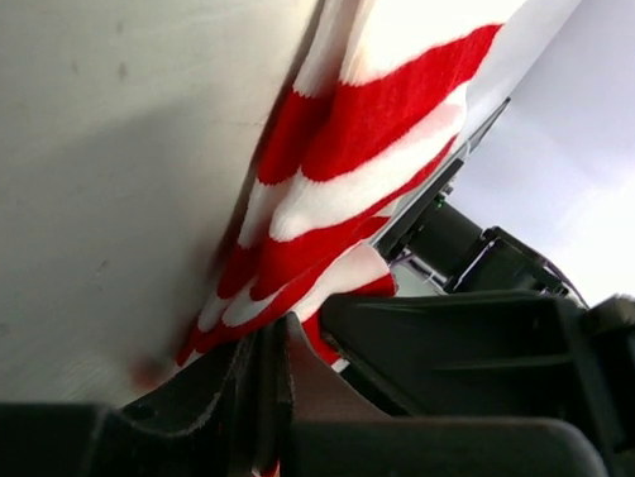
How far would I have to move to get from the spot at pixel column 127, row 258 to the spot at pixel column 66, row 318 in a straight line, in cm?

1.1 centimeters.

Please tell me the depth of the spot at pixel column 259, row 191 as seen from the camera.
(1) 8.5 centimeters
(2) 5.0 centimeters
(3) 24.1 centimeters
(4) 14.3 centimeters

(1) 8.5 centimeters

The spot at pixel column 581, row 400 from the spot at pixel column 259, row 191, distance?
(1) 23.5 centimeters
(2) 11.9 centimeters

(2) 11.9 centimeters

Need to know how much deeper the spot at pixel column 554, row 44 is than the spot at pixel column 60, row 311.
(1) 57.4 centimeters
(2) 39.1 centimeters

(1) 57.4 centimeters

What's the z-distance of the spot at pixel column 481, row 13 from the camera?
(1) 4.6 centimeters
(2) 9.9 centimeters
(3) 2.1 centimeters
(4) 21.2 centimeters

(2) 9.9 centimeters

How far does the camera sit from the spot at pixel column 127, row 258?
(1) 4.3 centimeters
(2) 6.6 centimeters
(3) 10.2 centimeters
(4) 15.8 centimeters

(2) 6.6 centimeters

